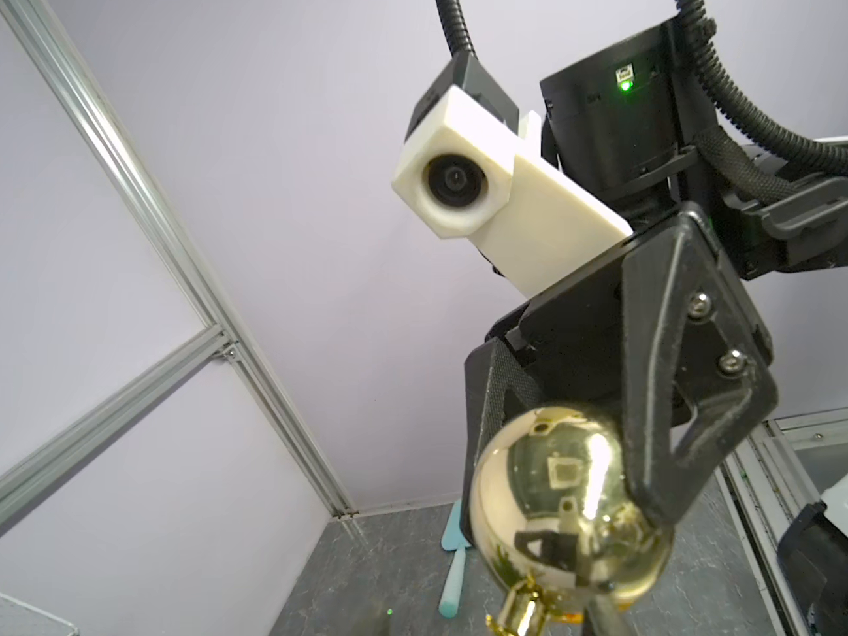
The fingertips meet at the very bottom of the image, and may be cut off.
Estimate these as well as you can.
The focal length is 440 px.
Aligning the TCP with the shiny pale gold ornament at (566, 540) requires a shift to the right.
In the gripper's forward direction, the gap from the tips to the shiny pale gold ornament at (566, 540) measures 1 centimeter.
